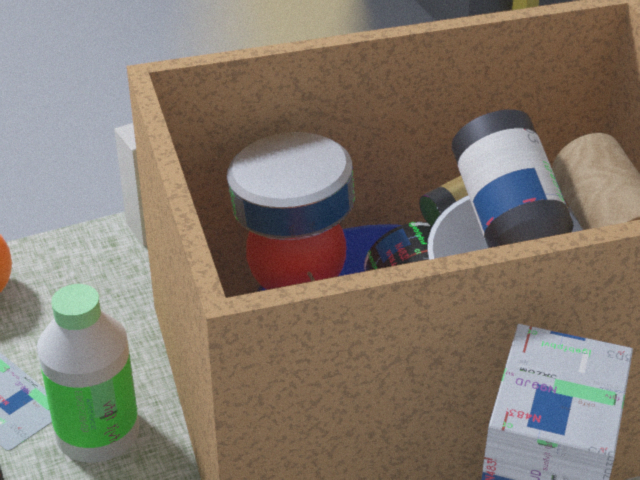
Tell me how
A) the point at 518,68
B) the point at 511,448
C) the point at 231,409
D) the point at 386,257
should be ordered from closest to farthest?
the point at 511,448 → the point at 231,409 → the point at 386,257 → the point at 518,68

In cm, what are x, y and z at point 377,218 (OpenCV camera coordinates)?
(4.5, -1.7, 93.4)

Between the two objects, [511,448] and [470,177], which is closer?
[511,448]

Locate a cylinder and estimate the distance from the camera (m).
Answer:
[598,181], 0.744 m

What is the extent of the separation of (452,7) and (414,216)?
5.701 feet

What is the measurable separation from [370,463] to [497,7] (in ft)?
6.50

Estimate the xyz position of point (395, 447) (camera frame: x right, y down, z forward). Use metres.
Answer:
(0.045, 0.125, 0.718)

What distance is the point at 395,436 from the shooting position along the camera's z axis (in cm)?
71.1

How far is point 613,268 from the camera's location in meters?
0.67

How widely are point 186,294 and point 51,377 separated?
0.476 feet

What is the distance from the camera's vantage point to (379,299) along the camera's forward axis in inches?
25.06

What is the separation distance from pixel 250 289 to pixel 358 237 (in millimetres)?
98

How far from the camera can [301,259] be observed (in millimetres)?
813

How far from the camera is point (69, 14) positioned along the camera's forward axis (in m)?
2.71

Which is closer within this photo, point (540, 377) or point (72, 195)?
point (540, 377)

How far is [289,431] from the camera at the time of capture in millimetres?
682

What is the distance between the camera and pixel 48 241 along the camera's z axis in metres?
1.01

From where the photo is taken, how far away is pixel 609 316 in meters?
0.70
